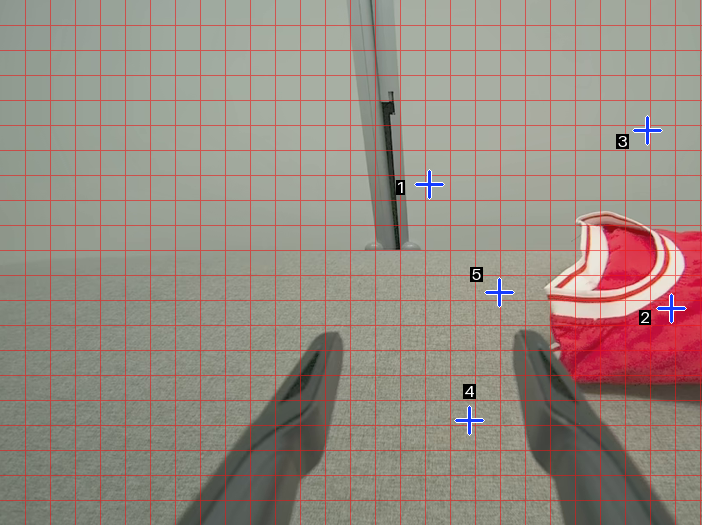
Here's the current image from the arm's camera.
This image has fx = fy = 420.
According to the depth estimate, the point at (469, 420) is 23.1 cm from the camera.
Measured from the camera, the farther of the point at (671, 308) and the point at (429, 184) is the point at (429, 184).
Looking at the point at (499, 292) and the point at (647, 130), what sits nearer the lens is the point at (499, 292).
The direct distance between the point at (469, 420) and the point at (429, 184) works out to 56.9 cm.
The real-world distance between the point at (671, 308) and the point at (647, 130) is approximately 53.1 cm.
